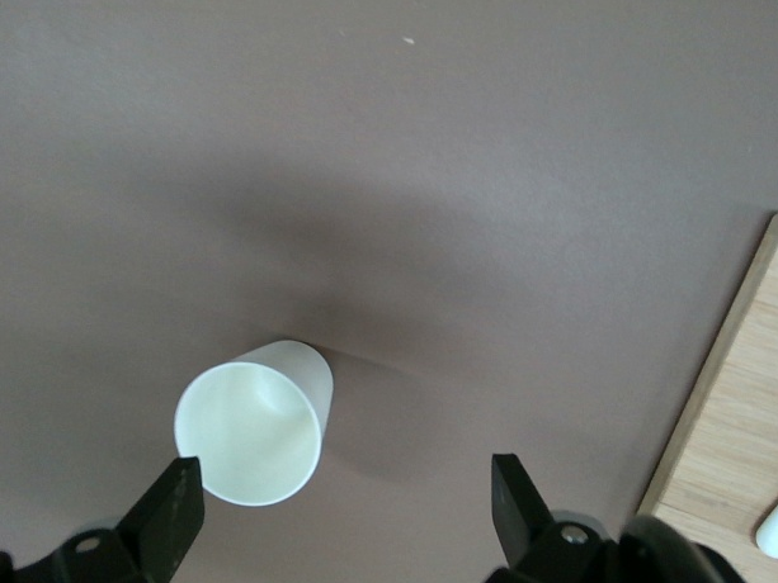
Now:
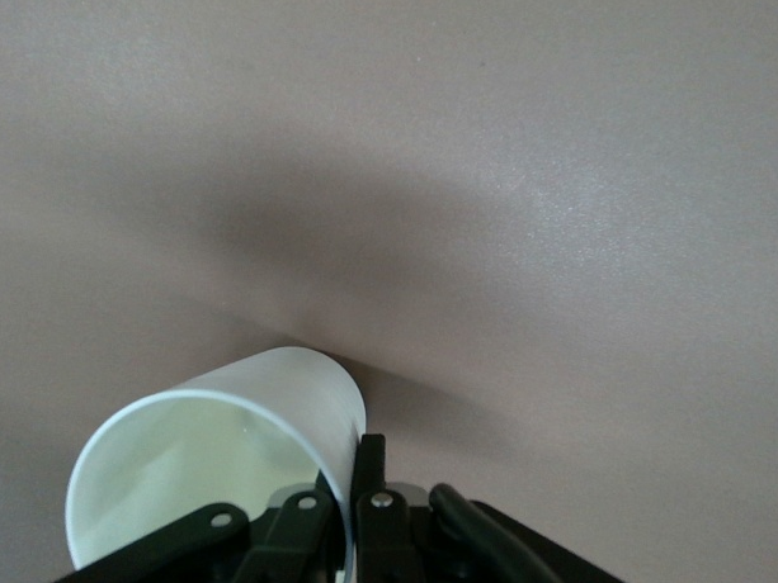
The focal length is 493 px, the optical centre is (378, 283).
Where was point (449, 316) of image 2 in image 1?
[380, 332]
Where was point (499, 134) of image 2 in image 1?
[400, 225]
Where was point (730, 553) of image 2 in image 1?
[558, 468]
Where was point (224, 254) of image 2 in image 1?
[244, 301]
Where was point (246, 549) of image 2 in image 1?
on the gripper
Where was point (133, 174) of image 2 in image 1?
[187, 256]
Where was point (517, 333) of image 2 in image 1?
[420, 341]
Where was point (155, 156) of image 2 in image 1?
[200, 245]
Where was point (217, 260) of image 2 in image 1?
[240, 305]
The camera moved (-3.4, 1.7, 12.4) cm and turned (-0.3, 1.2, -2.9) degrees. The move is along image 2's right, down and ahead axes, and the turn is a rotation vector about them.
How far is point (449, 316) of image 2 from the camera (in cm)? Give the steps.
Same point in image 1: (380, 332)
Lens distortion: small
With the camera's turn undone = (380, 332) rotated by (0.3, -1.2, 2.9) degrees = (367, 329)
Disparity in x = 367 - 449 = -82 px
Pixels from centre = 367 - 378 = -11 px
Depth = (focal length × move right - pixels from centre × move ahead) / disparity = (493 × (-3.4) - (-11) × 12.4) / (-82) = (-1676.2 - (-136.4)) / (-82) = -1539.8 / (-82) = 18.8 cm
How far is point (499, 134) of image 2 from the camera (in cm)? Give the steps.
Same point in image 1: (400, 225)
Lens distortion: small
With the camera's turn undone = (400, 225) rotated by (0.3, -1.2, 2.9) degrees = (393, 223)
Disparity in x = 393 - 499 = -106 px
Pixels from centre = 393 - 378 = 15 px
Depth = (focal length × move right - pixels from centre × move ahead) / disparity = (493 × (-3.4) - 15 × 12.4) / (-106) = (-1676.2 - 186) / (-106) = -1862.2 / (-106) = 17.6 cm
